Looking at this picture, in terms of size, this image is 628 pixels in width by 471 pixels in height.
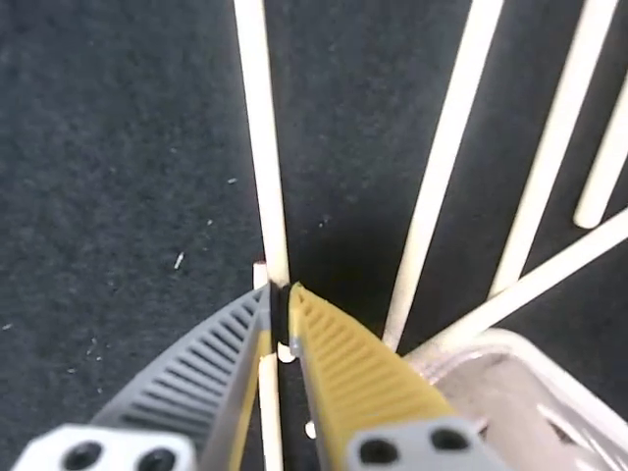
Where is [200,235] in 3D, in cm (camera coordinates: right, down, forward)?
(-2.6, 0.1, 11.4)

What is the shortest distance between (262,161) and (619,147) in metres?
0.086

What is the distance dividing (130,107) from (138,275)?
0.044m

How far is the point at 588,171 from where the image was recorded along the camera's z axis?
0.111 metres

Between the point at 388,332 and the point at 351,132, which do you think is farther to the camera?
the point at 388,332

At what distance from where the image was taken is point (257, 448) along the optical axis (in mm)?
148

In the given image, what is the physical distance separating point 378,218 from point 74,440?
0.259 feet

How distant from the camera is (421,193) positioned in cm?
11.2

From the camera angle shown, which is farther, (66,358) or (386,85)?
(66,358)

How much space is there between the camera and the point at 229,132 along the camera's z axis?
10.4 cm

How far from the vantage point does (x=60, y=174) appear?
107 mm

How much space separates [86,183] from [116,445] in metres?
0.063

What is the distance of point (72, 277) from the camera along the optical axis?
0.389 ft

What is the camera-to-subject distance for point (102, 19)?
94mm

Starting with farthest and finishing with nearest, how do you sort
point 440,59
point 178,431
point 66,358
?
point 66,358 → point 440,59 → point 178,431

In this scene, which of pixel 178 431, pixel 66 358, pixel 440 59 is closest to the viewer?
pixel 178 431

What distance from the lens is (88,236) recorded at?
0.114 meters

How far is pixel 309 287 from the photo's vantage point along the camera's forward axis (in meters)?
0.122

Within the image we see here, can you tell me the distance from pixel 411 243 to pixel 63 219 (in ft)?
0.291

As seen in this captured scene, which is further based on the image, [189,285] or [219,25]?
[189,285]

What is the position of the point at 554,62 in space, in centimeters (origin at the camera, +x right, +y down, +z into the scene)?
(5.6, -3.7, 9.9)

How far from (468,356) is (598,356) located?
0.042 meters

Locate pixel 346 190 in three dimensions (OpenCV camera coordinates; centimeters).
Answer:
(1.1, -1.0, 11.0)
